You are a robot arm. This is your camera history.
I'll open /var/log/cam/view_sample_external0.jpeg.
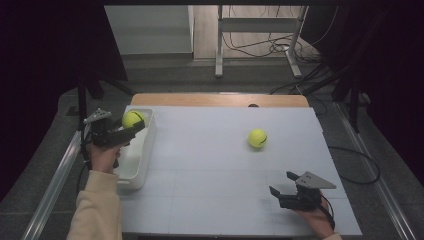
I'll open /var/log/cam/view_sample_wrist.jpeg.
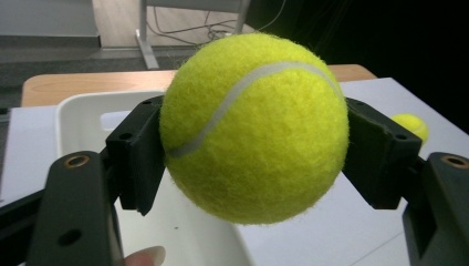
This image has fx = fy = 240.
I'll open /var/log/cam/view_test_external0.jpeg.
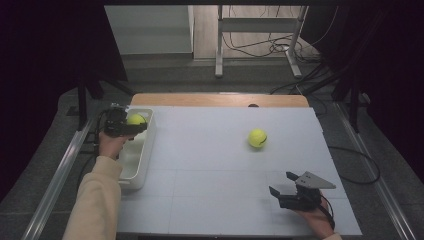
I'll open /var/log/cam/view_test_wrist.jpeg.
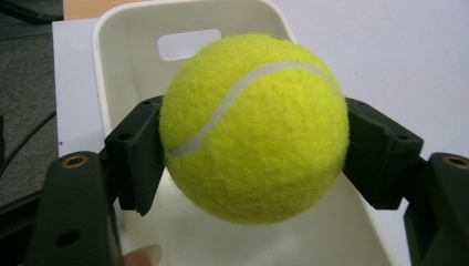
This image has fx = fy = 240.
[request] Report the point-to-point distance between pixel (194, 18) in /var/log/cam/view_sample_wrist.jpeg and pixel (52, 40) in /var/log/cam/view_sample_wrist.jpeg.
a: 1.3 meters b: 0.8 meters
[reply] a
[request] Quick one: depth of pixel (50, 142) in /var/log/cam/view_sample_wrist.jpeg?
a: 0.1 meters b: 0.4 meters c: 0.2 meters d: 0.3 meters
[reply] d
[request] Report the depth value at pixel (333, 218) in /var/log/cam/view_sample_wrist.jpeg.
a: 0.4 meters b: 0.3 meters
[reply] b
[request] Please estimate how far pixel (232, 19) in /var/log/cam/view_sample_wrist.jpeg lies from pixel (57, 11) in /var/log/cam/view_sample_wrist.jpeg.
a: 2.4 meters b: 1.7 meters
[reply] b
